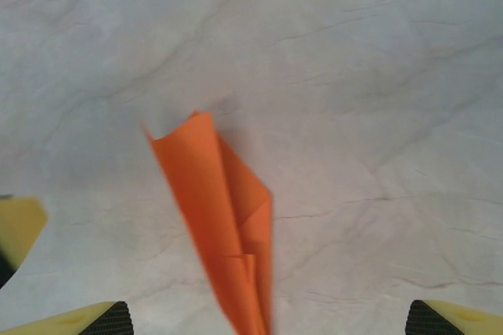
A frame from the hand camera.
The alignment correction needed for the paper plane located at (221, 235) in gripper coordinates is 3.0 centimeters to the left and 5.2 centimeters down.
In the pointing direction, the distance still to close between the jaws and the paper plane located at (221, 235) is 12.1 centimeters.
